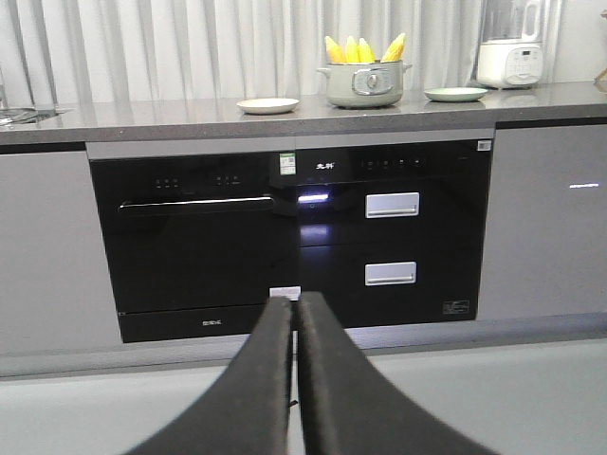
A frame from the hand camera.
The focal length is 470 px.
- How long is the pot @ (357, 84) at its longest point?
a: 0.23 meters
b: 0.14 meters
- a
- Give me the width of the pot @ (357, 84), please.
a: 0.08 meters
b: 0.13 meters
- b
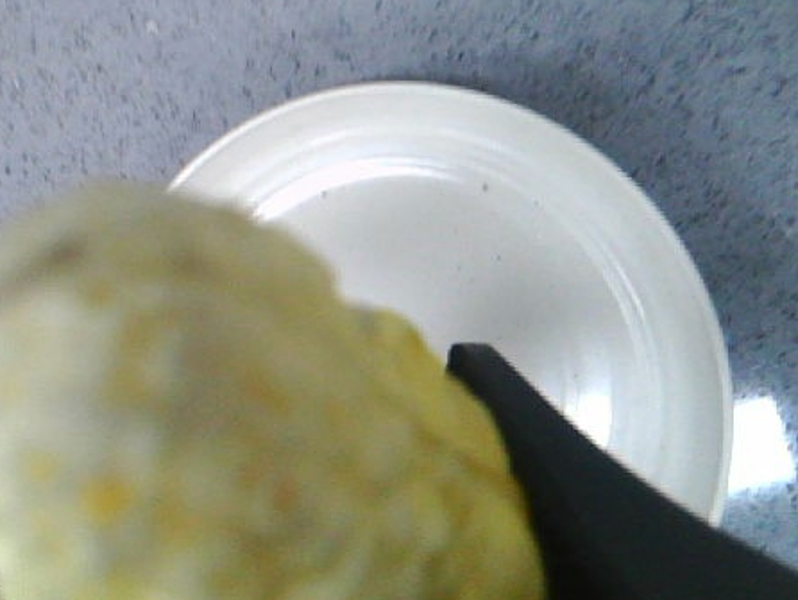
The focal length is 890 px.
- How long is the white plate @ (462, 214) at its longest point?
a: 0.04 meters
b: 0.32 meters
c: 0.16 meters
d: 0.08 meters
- c
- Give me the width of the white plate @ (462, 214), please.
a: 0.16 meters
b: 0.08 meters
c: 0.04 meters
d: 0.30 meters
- b
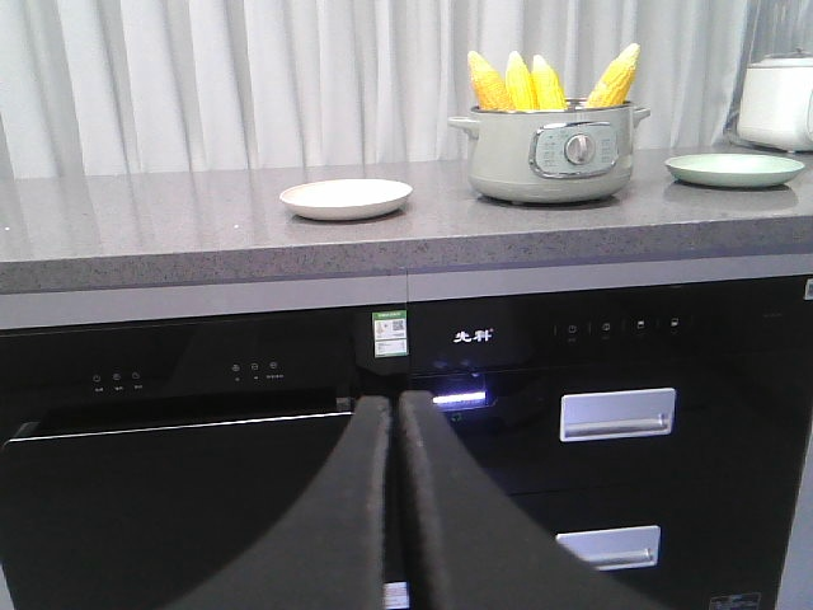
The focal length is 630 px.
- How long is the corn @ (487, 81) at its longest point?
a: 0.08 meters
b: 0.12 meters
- a
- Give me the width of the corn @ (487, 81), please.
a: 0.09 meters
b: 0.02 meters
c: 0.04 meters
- c
